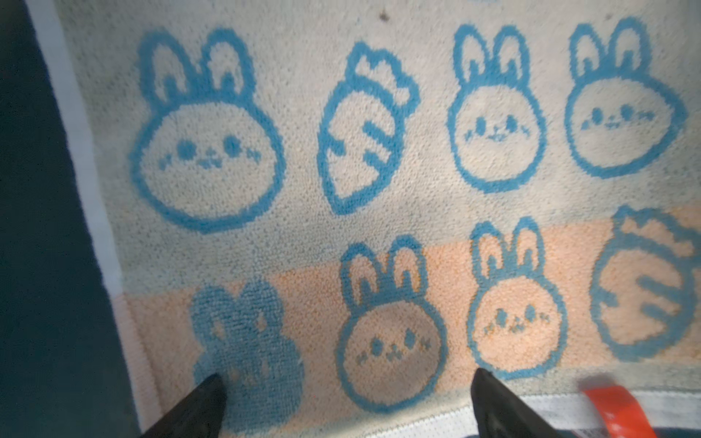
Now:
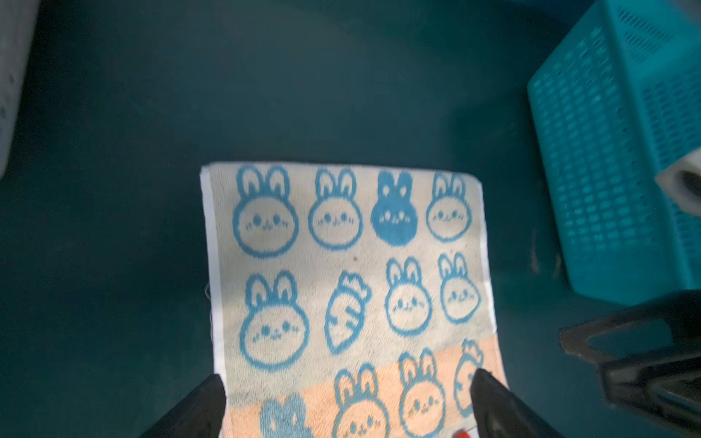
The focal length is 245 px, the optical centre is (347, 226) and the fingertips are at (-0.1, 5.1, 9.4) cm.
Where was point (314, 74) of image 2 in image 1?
out of view
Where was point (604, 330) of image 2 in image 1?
out of view
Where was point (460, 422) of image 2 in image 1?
[607, 364]
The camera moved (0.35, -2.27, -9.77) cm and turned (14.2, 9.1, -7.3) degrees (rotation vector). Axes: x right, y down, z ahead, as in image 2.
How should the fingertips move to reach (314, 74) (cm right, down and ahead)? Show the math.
Match in image 1: out of view, so can't triangulate
Depth ≈ 22.7 cm
Right of the camera ≈ -3.0 cm
Down from the camera ≈ -13.2 cm
Offset = (right, down, depth) − fingertips = (-3.0, -13.2, 22.7) − (-0.1, 5.1, 9.4) = (-2.9, -18.3, 13.3) cm
Between the fingers? no
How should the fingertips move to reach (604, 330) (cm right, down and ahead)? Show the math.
Match in image 1: out of view, so can't triangulate
Depth ≈ 16.7 cm
Right of the camera ≈ 17.6 cm
Down from the camera ≈ 6.6 cm
Offset = (right, down, depth) − fingertips = (17.6, 6.6, 16.7) − (-0.1, 5.1, 9.4) = (17.7, 1.5, 7.3) cm
Between the fingers? no
